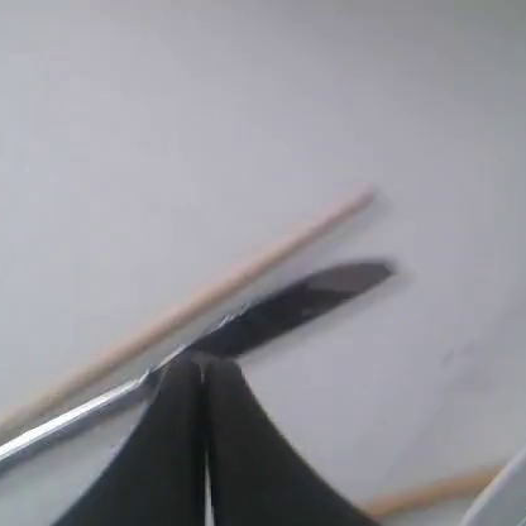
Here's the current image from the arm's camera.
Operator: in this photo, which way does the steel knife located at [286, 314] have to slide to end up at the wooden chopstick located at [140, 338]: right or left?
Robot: left
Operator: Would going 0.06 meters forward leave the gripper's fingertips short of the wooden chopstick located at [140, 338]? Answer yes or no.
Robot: yes
